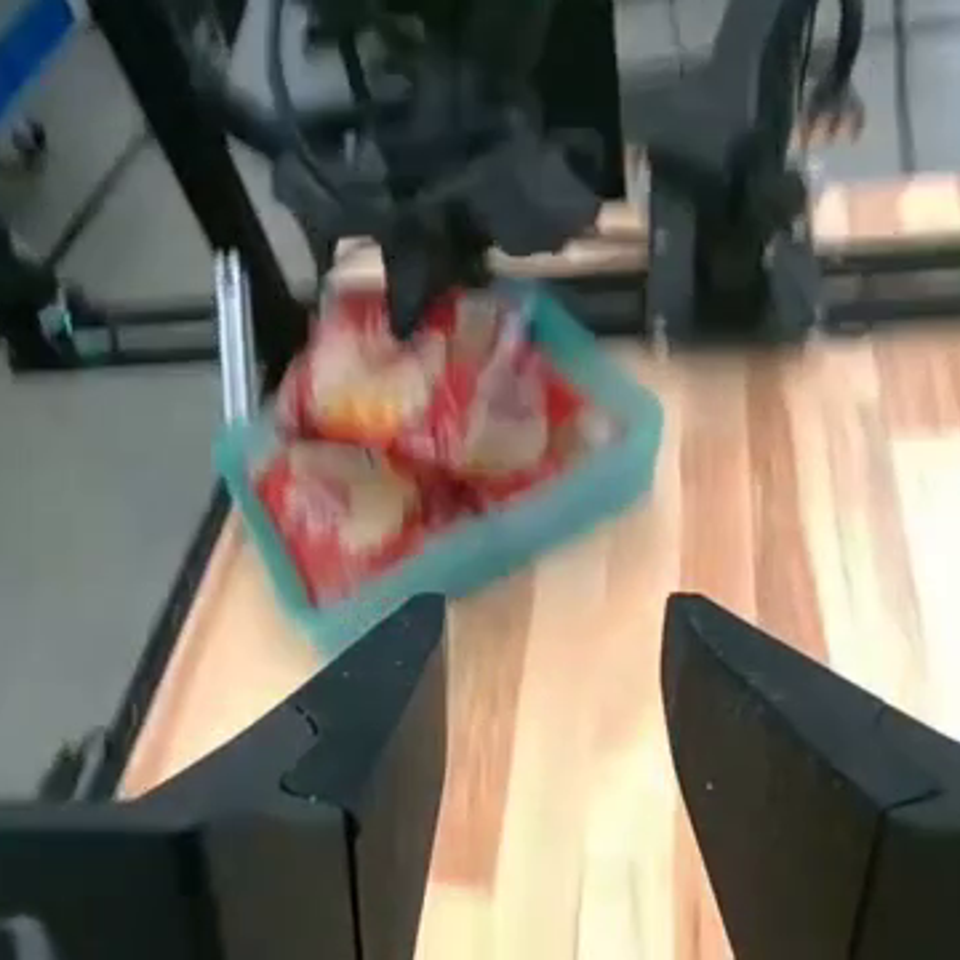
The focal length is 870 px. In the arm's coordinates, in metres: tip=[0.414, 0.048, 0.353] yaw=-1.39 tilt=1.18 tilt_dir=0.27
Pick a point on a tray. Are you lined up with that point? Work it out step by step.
Tray: at (601, 465)
Going straight down, the gripper lands: below the picture
Error right in the picture: about 0.006 m
Error up in the picture: about 0.313 m
Picture right, in the arm's axes = (cos(yaw), sin(yaw)) = (cos(-1.39), sin(-1.39)) = (0.180, -0.984)
Picture up, in the arm's axes = (-sin(yaw), cos(yaw)) = (0.984, 0.180)
Move = error right * picture right + error up * picture up = 0.006 * (0.180, -0.984) + 0.313 * (0.984, 0.180) = (0.309, 0.050) m
Goal = tip + move = (0.414, 0.048) + (0.309, 0.050) = (0.723, 0.098) m
Length of the move = sqrt(0.309^2 + 0.050^2) = 0.313 m
Lined up (within 0.02 m)? 0.313 >= 0.02, so no
